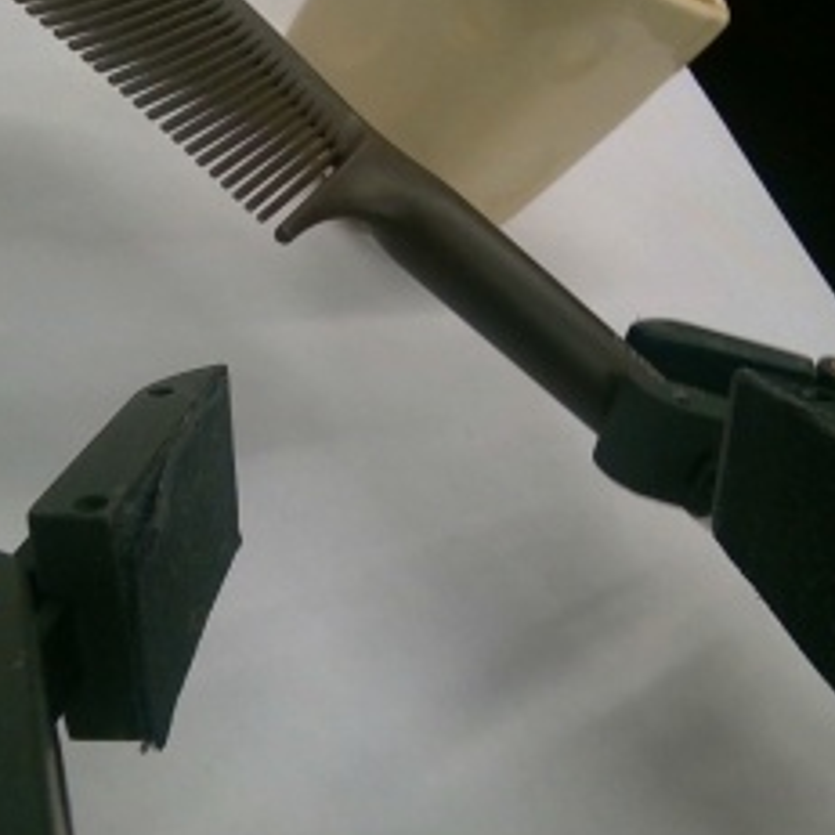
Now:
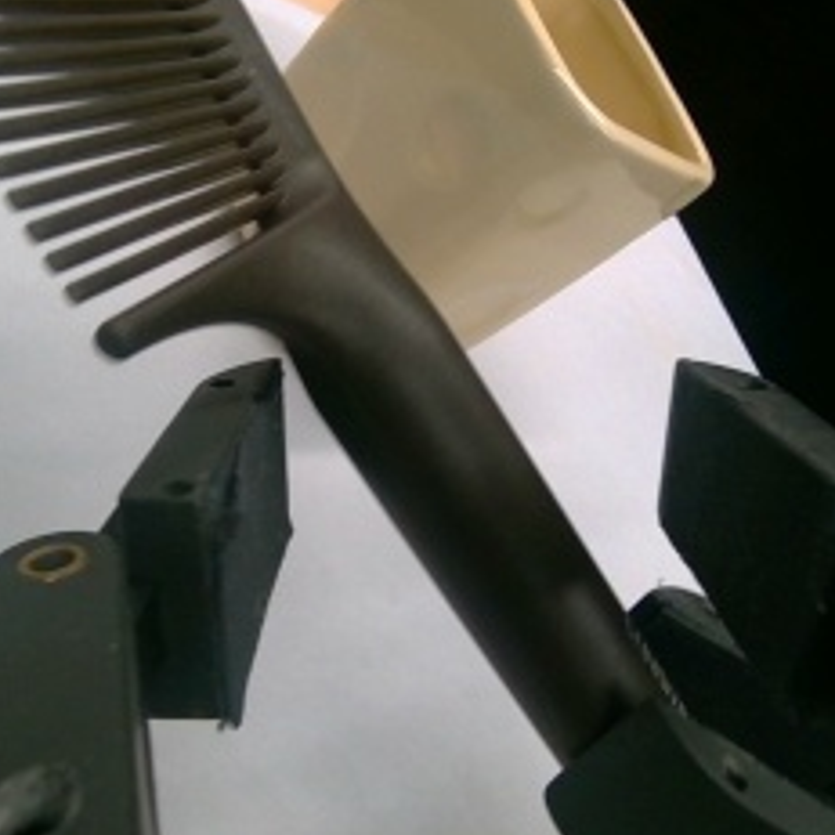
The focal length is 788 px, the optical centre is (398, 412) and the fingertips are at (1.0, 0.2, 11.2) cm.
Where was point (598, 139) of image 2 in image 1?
out of view
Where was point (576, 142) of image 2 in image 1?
out of view
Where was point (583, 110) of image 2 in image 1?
out of view
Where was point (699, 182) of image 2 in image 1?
[715, 22]
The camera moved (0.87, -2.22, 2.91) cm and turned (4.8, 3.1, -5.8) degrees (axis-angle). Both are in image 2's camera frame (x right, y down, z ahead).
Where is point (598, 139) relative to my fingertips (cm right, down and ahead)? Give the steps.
Same point in image 1: out of view, so can't triangulate
Depth by eye: about 16.7 cm
Right of the camera = (x - centre x) * depth / focal length = (598 - 398) * 16.7 / 788 = 4.2 cm
Down from the camera = (y - centre y) * depth / focal length = (139 - 412) * 16.7 / 788 = -5.8 cm
Offset = (right, down, depth) - fingertips = (4.2, -5.8, 16.7) - (1.0, 0.2, 11.2) = (3.2, -6.0, 5.5) cm
Between the fingers? no
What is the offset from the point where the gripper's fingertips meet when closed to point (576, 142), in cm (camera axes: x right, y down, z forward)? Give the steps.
Same point in image 1: out of view, so can't triangulate
Depth by eye: about 16.8 cm
Right of the camera = (x - centre x) * depth / focal length = (576 - 398) * 16.8 / 788 = 3.8 cm
Down from the camera = (y - centre y) * depth / focal length = (142 - 412) * 16.8 / 788 = -5.8 cm
Offset = (right, down, depth) - fingertips = (3.8, -5.8, 16.8) - (1.0, 0.2, 11.2) = (2.8, -6.0, 5.6) cm
Between the fingers? no
